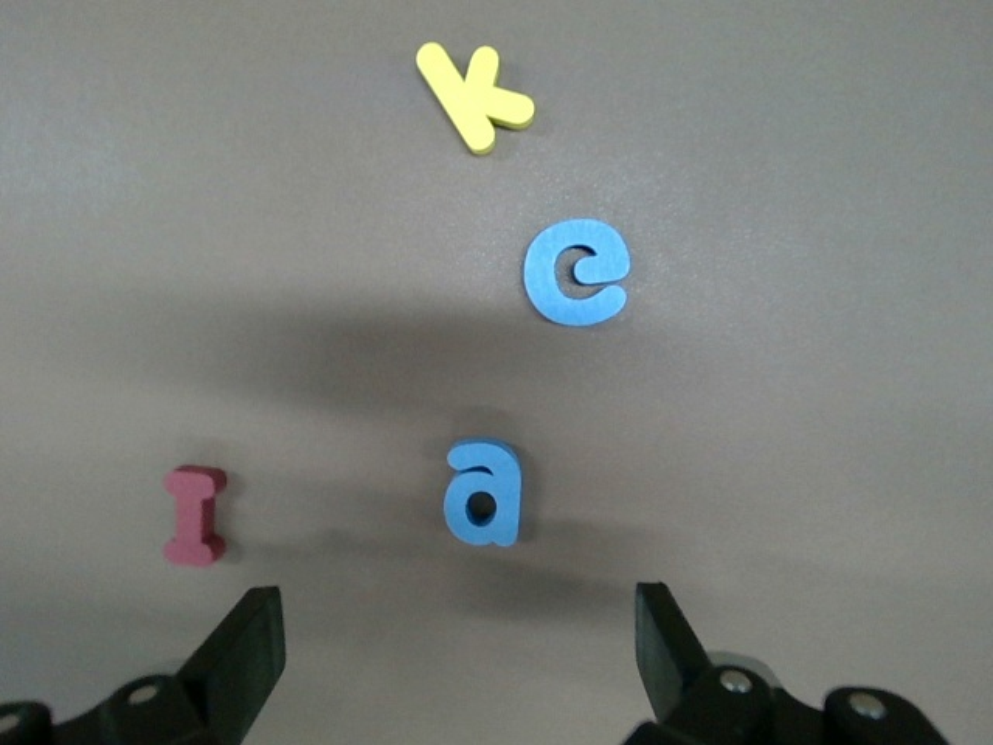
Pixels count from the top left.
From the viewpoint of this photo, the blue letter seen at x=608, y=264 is 17.3 cm away.
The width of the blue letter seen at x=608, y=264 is 3.0 cm.
